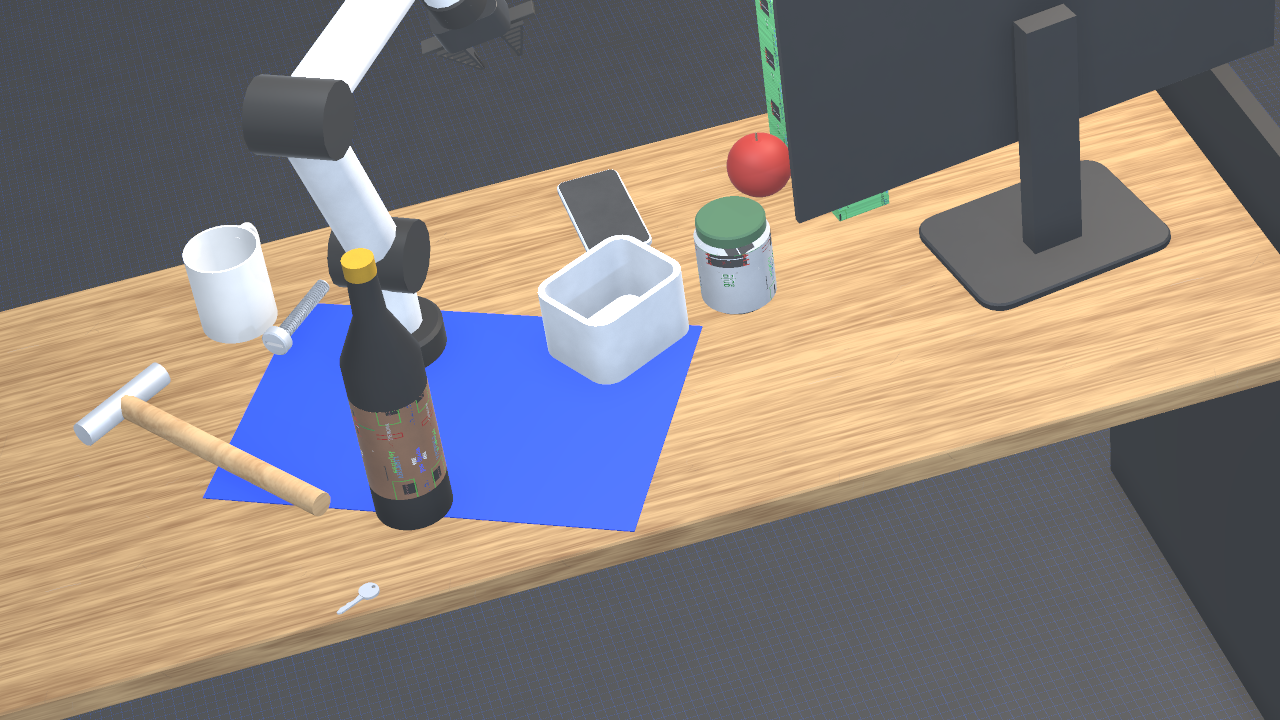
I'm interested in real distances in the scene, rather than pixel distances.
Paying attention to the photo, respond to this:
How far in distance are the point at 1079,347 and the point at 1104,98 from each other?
0.259 m

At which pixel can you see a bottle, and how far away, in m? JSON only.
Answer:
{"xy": [391, 406], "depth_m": 2.626}

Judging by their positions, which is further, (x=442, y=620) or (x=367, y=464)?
(x=442, y=620)

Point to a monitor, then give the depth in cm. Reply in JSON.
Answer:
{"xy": [986, 94], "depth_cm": 280.2}

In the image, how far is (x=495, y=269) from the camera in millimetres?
3020

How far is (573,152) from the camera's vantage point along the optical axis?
4354 mm

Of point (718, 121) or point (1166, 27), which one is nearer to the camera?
point (1166, 27)

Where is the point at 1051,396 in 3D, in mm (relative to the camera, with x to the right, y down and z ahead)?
(397, 35, 2763)

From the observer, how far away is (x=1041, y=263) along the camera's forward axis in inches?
114.31

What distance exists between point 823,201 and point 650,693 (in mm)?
902

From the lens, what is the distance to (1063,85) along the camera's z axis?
2800 mm

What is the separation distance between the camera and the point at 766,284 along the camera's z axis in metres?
2.899

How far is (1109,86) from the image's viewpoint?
286.4 centimetres

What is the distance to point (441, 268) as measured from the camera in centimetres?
303.3

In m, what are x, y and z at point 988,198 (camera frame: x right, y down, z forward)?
(0.365, -0.169, 2.995)

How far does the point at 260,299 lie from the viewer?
116.59 inches

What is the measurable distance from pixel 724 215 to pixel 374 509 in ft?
1.519

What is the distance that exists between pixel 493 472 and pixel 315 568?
0.200 m

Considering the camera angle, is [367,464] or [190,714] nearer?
[367,464]
